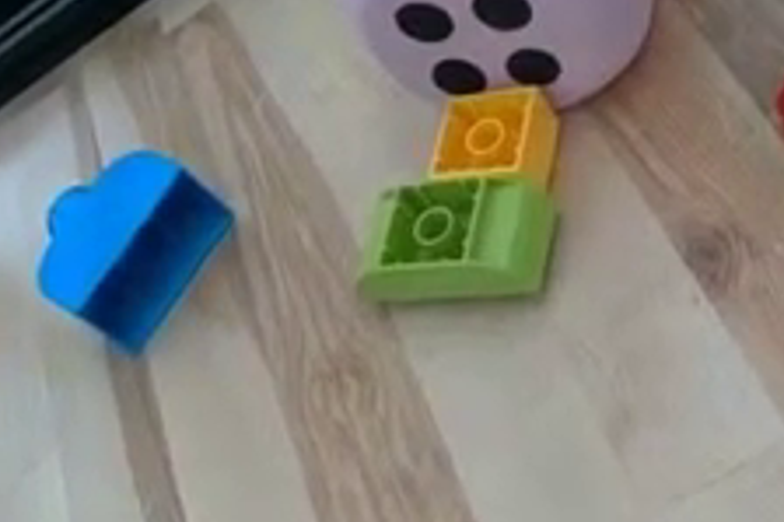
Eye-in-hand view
Is the blue block at (131, 239) narrow enough to fit in a gripper that opens to 3.7 inches?
A. No
B. Yes
B
in this photo, which way does the green-and-orange block at (460, 208) have to slide to end up at the blue block at (131, 239): right or left?
A. left
B. right
A
